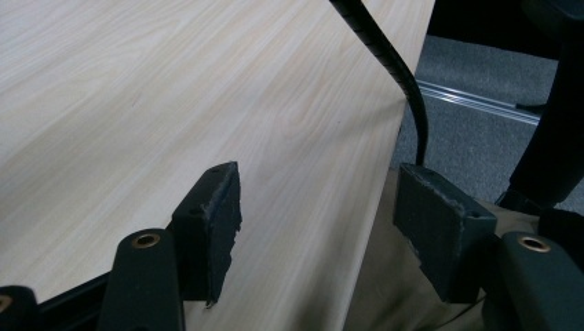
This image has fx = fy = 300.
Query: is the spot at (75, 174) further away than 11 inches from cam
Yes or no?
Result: No
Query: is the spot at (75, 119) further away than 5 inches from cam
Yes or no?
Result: Yes
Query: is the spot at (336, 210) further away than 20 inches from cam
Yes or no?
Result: No
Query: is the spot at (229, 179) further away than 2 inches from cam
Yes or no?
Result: Yes
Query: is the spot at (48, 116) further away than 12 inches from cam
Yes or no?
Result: No
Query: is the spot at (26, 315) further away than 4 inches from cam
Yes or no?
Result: No
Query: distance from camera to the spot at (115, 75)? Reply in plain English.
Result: The distance between the camera and the spot at (115, 75) comes out to 9.7 inches.
